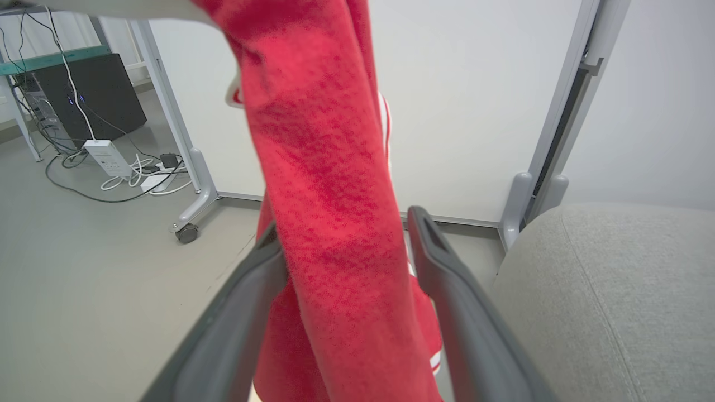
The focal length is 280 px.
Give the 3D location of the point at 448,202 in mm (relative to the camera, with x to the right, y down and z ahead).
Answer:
(261, 13, 765)

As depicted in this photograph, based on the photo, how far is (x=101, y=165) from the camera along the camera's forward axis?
3.593 feet

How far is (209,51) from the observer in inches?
26.56

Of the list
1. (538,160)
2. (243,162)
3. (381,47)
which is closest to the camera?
(381,47)

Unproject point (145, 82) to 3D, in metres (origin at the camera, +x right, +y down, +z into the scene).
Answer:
(-1.902, -1.046, 2.397)

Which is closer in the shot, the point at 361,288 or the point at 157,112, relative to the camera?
the point at 361,288

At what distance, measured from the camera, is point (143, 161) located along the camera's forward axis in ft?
4.223

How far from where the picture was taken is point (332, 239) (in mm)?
83

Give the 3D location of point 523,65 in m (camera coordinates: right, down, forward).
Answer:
(0.340, -0.268, 0.538)

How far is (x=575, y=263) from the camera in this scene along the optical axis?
1.033ft

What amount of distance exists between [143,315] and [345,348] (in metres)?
0.795

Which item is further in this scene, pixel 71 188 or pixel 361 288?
pixel 71 188

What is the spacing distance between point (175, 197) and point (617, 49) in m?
1.381

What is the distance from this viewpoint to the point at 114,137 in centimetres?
158.7

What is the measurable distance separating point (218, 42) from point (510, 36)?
65.5cm

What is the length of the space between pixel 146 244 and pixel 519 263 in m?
1.028

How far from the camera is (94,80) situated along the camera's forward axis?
4.726ft

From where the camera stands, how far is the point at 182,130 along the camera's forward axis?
830 millimetres

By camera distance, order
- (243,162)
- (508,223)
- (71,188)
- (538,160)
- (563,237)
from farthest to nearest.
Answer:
1. (71,188)
2. (243,162)
3. (508,223)
4. (538,160)
5. (563,237)

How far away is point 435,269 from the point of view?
3.05 inches

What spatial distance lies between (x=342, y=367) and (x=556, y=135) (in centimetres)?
72.4

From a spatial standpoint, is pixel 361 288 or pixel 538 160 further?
pixel 538 160

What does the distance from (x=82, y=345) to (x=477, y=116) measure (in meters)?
1.046
